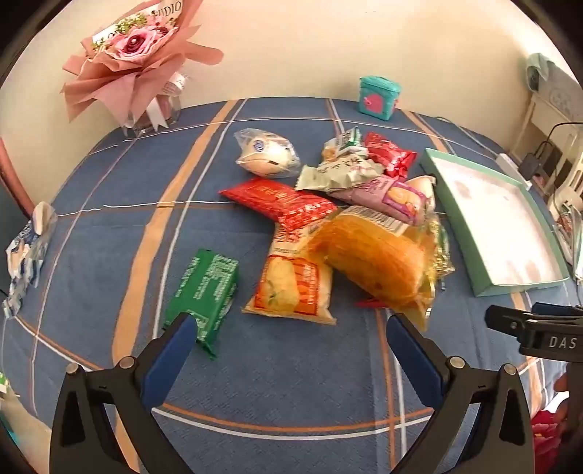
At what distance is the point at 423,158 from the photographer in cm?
27.4

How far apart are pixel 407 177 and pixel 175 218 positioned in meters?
0.300

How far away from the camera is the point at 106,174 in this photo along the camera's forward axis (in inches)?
11.62

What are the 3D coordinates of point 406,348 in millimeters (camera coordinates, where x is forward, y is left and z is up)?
(81, -50, -42)

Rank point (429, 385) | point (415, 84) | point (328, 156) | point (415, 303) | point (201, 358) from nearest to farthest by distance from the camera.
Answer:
point (429, 385), point (415, 303), point (201, 358), point (328, 156), point (415, 84)

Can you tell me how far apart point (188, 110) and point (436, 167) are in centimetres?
53.3

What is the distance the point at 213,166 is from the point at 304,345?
0.250 meters

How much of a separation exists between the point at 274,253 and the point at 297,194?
70mm

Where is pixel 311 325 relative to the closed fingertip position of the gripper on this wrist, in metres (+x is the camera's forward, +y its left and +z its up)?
(0.034, -0.016, -0.023)

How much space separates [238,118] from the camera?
366mm

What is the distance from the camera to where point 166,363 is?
6.8cm

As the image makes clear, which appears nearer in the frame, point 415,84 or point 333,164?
point 333,164

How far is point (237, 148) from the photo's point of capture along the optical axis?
299 mm

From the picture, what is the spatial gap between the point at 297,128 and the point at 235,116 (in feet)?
0.459

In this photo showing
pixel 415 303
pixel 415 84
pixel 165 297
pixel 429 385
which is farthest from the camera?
pixel 415 84

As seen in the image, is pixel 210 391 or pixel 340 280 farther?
pixel 340 280

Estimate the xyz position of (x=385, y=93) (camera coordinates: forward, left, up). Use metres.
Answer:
(0.330, -0.186, 0.306)

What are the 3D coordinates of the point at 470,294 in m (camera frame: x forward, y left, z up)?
(0.173, -0.186, -0.045)

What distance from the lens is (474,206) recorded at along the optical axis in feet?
0.793

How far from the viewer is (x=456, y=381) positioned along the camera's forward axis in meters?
0.050

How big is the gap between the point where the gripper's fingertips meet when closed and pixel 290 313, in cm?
2.2

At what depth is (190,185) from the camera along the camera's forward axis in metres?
0.256

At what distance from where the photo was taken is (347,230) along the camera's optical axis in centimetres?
14.3

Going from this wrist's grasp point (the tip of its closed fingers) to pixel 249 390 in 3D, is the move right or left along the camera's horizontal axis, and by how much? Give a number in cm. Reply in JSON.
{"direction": "left", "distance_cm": 2.9}

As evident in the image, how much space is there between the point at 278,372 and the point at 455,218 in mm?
248

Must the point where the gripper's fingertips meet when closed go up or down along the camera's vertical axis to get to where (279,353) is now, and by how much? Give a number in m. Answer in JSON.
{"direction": "down", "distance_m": 0.041}
